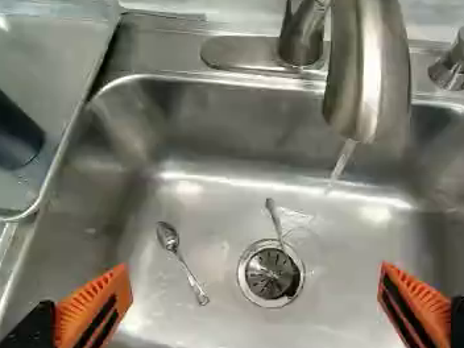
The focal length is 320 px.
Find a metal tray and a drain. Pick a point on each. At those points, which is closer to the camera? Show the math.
Metal tray: at (38, 44), depth ~ 44.3 cm
Drain: at (270, 272), depth ~ 53.1 cm
Compare the depths: 44.3 < 53.1
Answer: metal tray
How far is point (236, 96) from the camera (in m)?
0.43
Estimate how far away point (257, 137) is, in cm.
50.5
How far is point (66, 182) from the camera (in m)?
0.38
